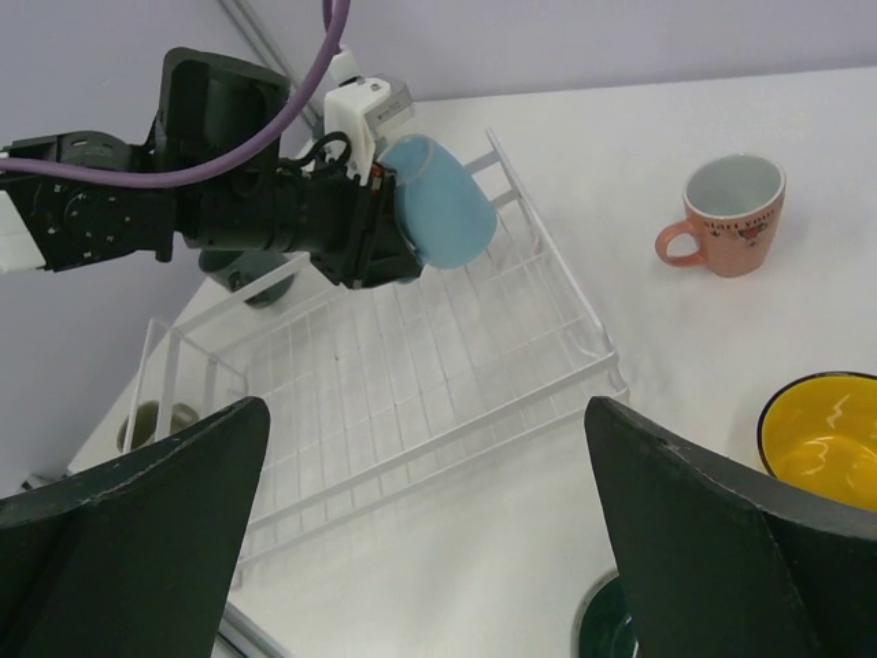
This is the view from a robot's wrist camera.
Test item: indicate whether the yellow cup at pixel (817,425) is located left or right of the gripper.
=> right
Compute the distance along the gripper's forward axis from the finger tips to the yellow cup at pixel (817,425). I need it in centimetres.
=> roughly 9.4 cm
